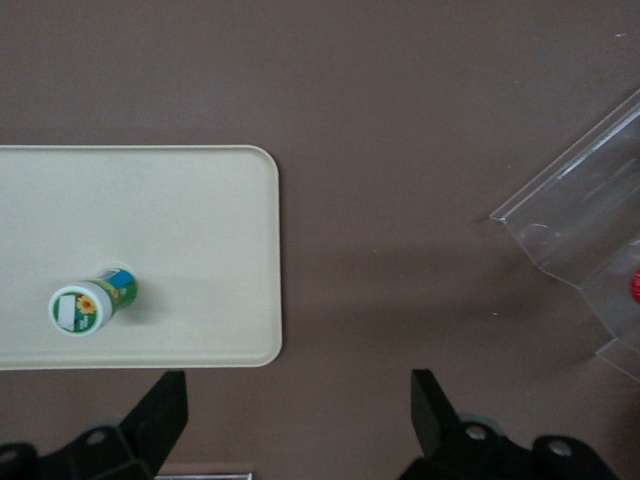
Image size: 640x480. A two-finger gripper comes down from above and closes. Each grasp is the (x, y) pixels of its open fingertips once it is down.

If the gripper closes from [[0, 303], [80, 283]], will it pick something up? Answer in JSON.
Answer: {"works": false, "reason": "finger_hits_object"}

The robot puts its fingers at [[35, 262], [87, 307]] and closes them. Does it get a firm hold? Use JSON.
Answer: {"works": false, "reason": "finger_hits_object"}

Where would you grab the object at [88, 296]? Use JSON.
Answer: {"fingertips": [[72, 272], [113, 331]]}

